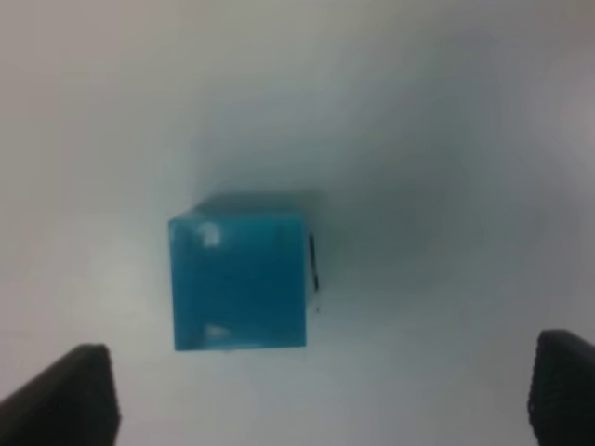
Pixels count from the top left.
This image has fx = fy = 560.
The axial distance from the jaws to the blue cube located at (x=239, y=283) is 4.4 centimeters.
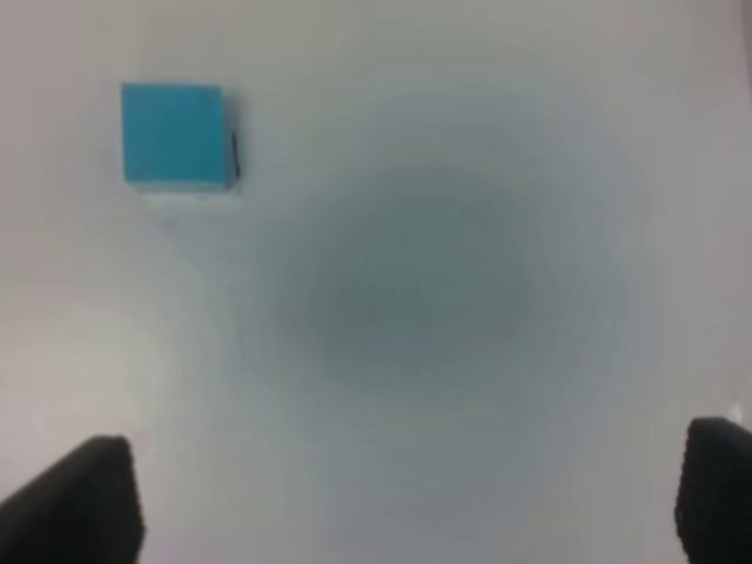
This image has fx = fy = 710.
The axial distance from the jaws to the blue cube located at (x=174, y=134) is 19.8 centimeters.
